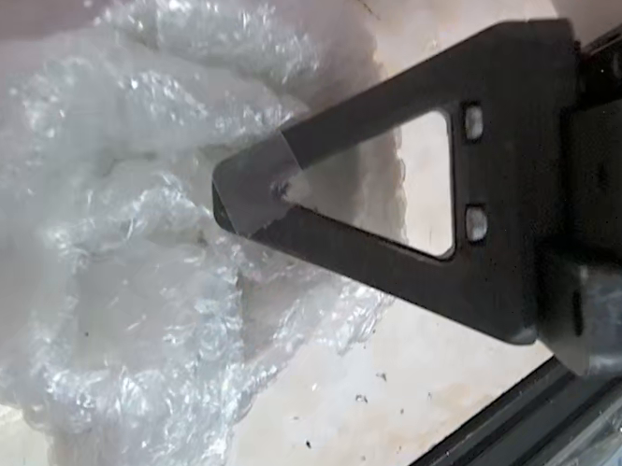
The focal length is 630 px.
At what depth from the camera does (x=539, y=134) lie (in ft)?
0.424

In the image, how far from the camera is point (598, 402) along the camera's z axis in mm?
399

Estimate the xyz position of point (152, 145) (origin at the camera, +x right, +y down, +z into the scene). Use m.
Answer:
(-0.034, -0.019, 0.145)

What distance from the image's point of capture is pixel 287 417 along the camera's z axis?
285 mm

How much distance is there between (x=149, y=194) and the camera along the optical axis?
0.146m

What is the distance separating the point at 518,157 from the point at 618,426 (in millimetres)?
356

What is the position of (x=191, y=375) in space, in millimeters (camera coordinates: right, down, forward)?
(-28, 32, 160)

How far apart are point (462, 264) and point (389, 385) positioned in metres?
0.183

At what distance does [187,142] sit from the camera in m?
0.148

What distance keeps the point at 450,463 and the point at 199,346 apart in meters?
0.228

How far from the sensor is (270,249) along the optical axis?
0.168m

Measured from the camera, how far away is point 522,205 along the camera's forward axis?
131 mm

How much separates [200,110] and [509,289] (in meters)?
0.078

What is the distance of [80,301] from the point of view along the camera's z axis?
0.475 ft

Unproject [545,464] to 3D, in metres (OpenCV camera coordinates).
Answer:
(0.147, 0.133, 0.383)

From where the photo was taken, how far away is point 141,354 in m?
0.150
